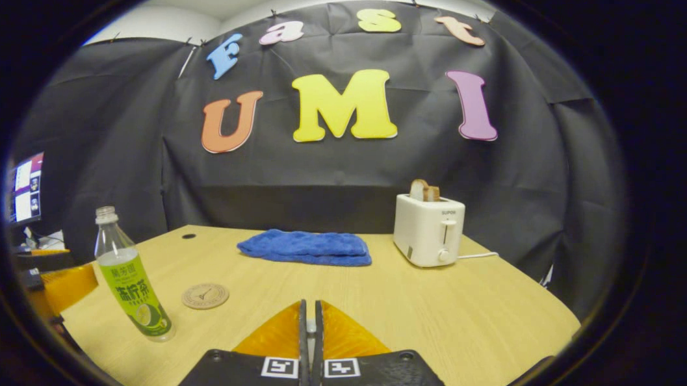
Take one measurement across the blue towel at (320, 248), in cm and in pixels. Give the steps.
Actual size ≈ 34.4 cm
Edge pixels: (239, 243), (368, 251)
Apparent size = √((368 - 239)² + (251 - 243)²) = 129 px
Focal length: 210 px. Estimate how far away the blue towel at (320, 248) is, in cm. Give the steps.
Depth = focal length × actual size / apparent size = 210 × 34.4 / 129 = 56.0 cm
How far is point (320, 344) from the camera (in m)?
0.089
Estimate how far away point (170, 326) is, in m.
0.201
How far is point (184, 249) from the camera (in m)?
0.543
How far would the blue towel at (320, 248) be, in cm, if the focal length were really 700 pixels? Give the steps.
Depth = focal length × actual size / apparent size = 700 × 34.4 / 129 = 186.7 cm
